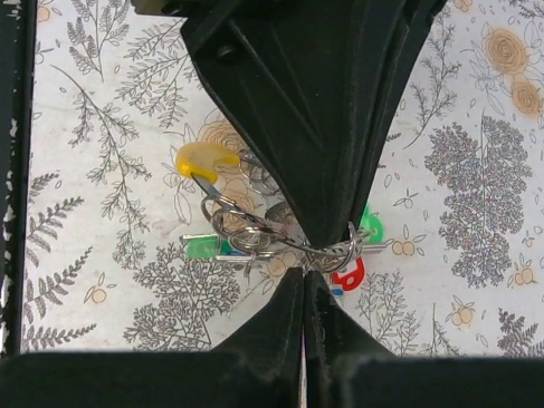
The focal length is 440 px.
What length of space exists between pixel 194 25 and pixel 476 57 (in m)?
0.271

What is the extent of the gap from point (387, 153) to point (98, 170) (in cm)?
18.4

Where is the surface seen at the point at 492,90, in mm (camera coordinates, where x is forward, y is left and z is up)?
(327, -169, 87)

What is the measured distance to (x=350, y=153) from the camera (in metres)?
0.131

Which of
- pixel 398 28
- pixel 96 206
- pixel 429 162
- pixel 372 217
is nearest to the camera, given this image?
pixel 398 28

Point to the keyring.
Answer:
(264,240)

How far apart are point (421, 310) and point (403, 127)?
5.02 inches

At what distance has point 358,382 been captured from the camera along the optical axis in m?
0.032

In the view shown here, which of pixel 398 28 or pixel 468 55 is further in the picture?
pixel 468 55

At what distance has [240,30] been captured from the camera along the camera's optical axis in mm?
132

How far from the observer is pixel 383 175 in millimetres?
295

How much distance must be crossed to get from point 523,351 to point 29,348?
1.008ft

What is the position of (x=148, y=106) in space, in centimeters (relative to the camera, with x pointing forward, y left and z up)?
(27.7, 7.5, 5.9)

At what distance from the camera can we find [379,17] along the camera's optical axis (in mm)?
111

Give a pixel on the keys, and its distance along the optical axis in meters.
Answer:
(204,157), 0.267 meters

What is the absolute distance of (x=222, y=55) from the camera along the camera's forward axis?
144mm

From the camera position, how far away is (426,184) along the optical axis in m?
0.299

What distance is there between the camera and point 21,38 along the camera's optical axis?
0.892 ft

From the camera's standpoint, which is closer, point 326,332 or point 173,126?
point 326,332
